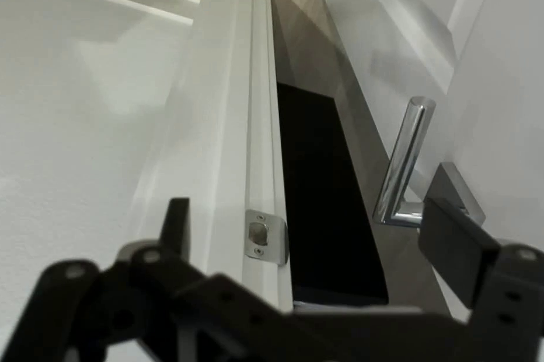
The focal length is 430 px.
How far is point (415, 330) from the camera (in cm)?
9.0
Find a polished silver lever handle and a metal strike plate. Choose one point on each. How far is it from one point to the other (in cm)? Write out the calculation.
Polished silver lever handle: at (398, 212), depth ≈ 35.4 cm
Metal strike plate: at (265, 241), depth ≈ 35.8 cm
Difference across the image ≈ 11.2 cm
Depth difference = 35.8 - 35.4 = 0.4 cm
Total distance = sqrt(difference across the image^2 + depth difference^2) = sqrt(11.2^2 + 0.4^2) = 11.2 cm
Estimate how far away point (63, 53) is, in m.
0.742
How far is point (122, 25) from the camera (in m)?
0.873
